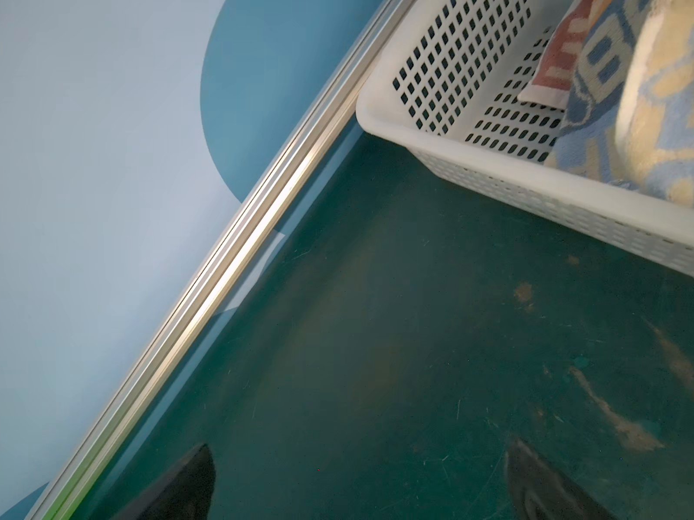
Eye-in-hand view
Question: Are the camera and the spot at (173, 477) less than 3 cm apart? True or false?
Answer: False.

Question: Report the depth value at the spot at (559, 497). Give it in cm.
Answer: The scene depth at the spot at (559, 497) is 6.5 cm.

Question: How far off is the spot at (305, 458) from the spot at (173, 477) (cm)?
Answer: The spot at (173, 477) and the spot at (305, 458) sit about 23.4 cm from each other.

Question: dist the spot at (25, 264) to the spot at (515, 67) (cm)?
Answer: Going straight from the spot at (25, 264) to the spot at (515, 67) covers 49.5 cm.

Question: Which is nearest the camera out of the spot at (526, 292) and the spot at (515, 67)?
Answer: Between the spot at (526, 292) and the spot at (515, 67), the one closer to the camera is the spot at (526, 292).

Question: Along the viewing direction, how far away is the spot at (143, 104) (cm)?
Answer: In camera coordinates, the spot at (143, 104) has a depth of 26.1 cm.

